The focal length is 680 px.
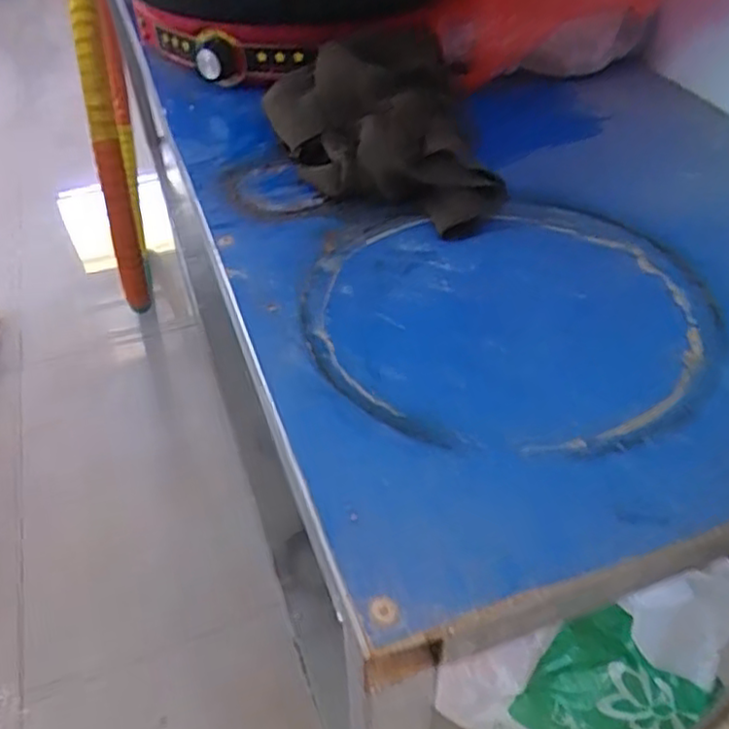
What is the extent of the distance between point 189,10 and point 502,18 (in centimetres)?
25.4

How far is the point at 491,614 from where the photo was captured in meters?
0.239

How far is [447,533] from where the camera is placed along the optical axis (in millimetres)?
262

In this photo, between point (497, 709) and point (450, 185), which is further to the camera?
point (497, 709)

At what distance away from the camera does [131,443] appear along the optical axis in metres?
1.509

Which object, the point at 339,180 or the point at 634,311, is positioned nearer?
the point at 634,311

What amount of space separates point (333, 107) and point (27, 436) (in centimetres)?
129.7

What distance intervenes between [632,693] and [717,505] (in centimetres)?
29.2

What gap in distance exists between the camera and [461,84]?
21.89 inches

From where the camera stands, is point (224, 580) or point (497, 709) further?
point (224, 580)

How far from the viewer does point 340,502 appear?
273 millimetres

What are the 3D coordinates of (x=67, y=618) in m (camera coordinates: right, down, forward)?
(-0.532, 0.456, 1.227)

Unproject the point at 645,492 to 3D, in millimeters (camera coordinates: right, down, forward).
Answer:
(113, 52, 276)

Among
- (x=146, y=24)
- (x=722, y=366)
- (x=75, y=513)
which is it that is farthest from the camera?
(x=75, y=513)

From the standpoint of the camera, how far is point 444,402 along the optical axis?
312 millimetres

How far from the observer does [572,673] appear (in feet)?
1.713

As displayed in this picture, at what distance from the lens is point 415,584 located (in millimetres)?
247

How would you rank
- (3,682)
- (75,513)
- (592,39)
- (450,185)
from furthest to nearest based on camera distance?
(75,513)
(3,682)
(592,39)
(450,185)

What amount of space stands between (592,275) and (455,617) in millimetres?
225

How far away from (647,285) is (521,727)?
36.5cm

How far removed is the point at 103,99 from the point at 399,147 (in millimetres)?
990

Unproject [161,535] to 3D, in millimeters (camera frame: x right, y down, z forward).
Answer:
(-397, 335, 1343)

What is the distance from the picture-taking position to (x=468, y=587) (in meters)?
0.245
